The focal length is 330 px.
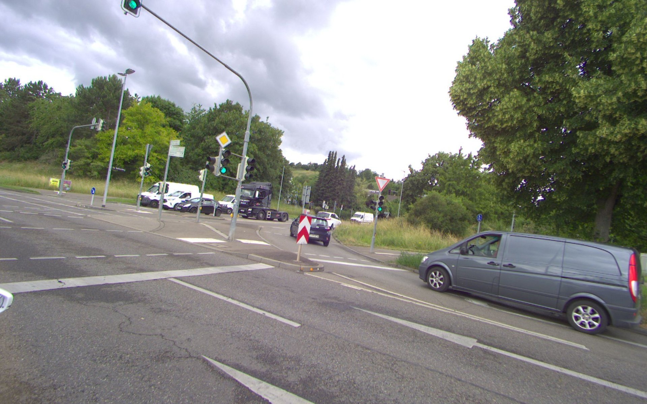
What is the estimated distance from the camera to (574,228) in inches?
419

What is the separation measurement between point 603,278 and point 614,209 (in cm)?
539

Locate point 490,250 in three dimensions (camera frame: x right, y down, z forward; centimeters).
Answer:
(480, 111, 966)

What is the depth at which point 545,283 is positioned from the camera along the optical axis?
7186mm

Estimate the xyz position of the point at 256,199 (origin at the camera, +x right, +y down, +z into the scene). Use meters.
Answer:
(-6.70, -1.06, 32.71)

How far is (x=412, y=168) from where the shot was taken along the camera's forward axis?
44714 millimetres

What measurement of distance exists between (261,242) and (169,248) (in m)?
4.56

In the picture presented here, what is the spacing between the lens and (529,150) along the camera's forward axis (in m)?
9.17

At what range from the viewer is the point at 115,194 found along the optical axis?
36636 mm

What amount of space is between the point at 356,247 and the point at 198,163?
143 feet

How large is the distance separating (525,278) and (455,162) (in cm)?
3045

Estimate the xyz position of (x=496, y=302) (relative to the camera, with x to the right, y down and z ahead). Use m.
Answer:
(4.49, 2.31, 8.72)

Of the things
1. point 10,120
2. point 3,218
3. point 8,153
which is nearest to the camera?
point 3,218

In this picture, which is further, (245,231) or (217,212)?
(217,212)

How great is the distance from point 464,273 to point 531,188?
18.8 feet

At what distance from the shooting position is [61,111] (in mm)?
49368

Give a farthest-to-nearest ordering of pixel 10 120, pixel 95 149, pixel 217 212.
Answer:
pixel 10 120 → pixel 95 149 → pixel 217 212

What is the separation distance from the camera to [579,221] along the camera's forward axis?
11353 millimetres

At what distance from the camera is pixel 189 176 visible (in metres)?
53.0

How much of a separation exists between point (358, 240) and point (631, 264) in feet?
51.2

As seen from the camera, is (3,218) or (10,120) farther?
(10,120)

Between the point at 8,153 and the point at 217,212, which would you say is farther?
the point at 8,153

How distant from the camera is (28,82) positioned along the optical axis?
180 ft
